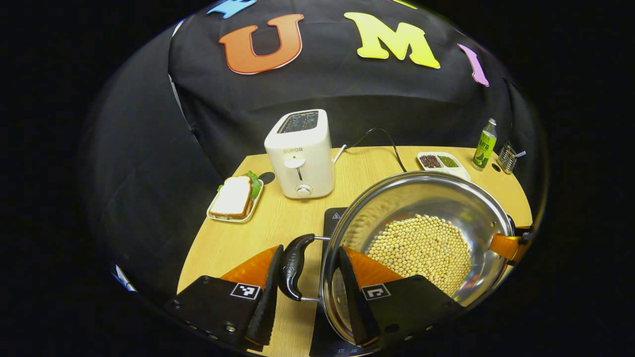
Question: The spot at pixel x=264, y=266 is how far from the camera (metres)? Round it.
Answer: Looks like 0.10 metres.

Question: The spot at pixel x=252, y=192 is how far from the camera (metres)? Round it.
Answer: Looks like 0.35 metres.

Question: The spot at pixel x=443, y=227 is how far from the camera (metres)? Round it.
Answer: Looks like 0.17 metres.

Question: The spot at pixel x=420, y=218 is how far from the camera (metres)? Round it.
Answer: Looks like 0.19 metres.

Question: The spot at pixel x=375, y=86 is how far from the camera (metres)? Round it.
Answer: Looks like 0.40 metres.

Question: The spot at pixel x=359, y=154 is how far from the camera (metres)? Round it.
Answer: Looks like 0.46 metres.

